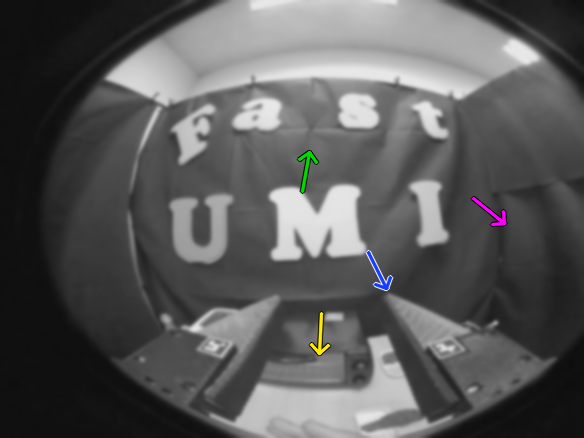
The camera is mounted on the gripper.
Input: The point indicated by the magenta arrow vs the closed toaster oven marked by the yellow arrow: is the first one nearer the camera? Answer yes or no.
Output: No
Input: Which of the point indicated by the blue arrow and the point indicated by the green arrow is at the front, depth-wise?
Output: The point indicated by the blue arrow
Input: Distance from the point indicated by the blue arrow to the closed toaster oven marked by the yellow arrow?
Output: 43.7 cm
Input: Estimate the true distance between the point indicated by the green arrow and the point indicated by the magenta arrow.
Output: 97.7 cm
